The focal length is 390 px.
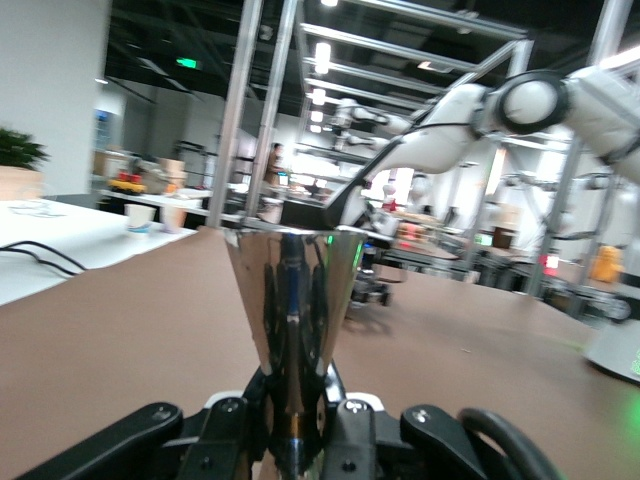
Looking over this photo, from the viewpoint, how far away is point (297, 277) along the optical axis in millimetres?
109

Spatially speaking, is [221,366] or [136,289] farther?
[136,289]

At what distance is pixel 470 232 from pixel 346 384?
173.2 centimetres

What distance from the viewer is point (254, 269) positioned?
111mm

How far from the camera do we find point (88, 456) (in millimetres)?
93

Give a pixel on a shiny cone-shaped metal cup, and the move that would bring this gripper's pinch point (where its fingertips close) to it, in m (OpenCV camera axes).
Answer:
[295,290], offset (0.003, -0.049, -0.054)

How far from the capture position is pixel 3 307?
18.99 inches

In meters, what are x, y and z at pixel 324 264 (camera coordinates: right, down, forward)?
(0.000, 0.006, 0.111)

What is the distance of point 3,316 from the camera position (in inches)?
18.10

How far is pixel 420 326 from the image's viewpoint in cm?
76.9

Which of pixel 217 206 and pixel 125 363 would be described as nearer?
pixel 125 363

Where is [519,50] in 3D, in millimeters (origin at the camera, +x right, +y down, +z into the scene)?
(972, -959, 1901)

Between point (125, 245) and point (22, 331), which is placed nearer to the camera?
point (22, 331)

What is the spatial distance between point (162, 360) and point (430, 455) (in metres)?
0.406

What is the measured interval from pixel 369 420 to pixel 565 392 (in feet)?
2.035

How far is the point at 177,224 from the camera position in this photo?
48.29 inches

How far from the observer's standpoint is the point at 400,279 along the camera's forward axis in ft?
3.894

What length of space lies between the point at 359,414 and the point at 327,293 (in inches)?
1.48
